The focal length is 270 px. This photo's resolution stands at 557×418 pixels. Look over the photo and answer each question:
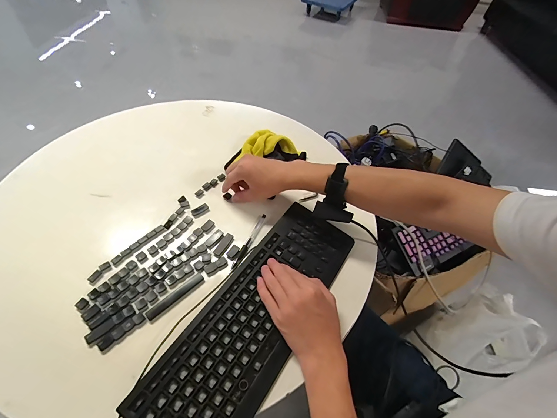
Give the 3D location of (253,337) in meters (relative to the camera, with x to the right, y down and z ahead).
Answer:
(-0.037, 0.192, 0.410)

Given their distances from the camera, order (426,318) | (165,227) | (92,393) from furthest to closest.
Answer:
(426,318) > (165,227) > (92,393)

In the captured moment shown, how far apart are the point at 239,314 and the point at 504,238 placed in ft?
1.20

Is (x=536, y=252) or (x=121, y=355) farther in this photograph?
(x=121, y=355)

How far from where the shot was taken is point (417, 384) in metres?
0.50

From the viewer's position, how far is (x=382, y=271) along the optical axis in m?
0.83

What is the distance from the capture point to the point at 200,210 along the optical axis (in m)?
0.55

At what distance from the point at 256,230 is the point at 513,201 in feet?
1.28

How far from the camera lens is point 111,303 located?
0.43 m

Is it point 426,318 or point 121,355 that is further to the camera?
point 426,318

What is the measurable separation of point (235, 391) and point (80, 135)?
662 millimetres

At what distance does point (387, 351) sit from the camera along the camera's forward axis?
538 millimetres

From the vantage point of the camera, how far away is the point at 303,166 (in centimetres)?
50.6

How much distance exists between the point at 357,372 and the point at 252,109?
0.71 meters

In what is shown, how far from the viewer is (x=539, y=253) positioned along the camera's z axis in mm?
283

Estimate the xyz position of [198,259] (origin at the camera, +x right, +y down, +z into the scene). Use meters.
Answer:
(-0.142, 0.089, 0.485)

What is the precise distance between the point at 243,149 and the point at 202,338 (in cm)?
42.6

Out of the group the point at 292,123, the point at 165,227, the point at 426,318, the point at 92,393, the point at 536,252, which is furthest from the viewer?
the point at 426,318

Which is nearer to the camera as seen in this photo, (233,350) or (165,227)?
(233,350)

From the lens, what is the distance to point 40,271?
0.47 metres

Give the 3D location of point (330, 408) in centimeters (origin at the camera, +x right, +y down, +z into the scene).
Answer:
(6.4, 24.7, 34.0)

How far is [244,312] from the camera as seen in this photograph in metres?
0.43

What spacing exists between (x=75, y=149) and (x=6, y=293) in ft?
1.10
